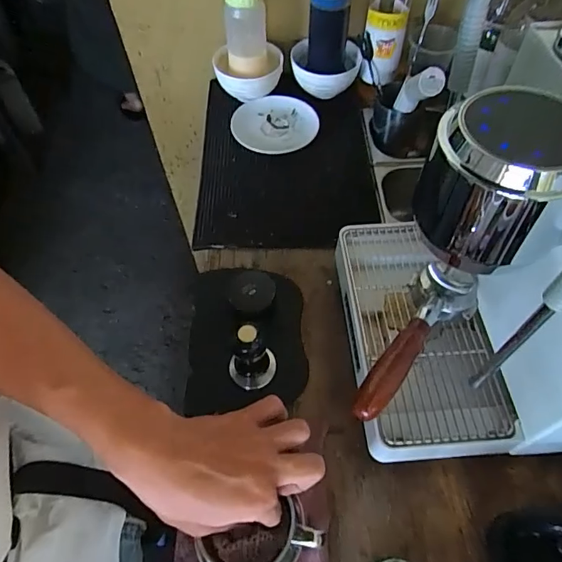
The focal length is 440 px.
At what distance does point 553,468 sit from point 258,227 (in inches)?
22.82

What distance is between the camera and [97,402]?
0.284 m

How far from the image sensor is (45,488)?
30.8 cm

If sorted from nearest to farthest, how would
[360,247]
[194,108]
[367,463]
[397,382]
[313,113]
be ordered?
1. [397,382]
2. [367,463]
3. [360,247]
4. [313,113]
5. [194,108]

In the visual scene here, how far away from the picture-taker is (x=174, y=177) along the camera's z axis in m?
1.120

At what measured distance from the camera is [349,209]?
0.792m

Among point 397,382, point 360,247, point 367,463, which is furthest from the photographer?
point 360,247

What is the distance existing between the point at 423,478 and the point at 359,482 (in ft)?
0.229

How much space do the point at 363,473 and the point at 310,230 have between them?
0.458m

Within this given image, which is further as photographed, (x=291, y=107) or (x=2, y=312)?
(x=291, y=107)

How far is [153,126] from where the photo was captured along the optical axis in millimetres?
981

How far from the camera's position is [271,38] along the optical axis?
859mm

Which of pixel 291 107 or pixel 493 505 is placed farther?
pixel 291 107

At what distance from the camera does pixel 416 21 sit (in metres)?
0.838

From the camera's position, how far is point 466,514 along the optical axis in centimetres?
45.7

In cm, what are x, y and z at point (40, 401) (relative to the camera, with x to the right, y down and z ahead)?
(-15.7, 7.8, 28.8)

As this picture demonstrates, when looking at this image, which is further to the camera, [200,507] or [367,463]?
[367,463]

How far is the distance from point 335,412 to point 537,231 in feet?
0.983

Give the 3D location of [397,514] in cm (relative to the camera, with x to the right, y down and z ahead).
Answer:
(12.3, 24.7, 46.8)

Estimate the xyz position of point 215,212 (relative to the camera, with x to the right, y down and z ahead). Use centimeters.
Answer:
(-12.5, -13.1, 84.2)

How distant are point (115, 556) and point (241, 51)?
2.463 feet

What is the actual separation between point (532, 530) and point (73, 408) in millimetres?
430

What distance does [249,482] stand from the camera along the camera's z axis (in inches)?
11.60
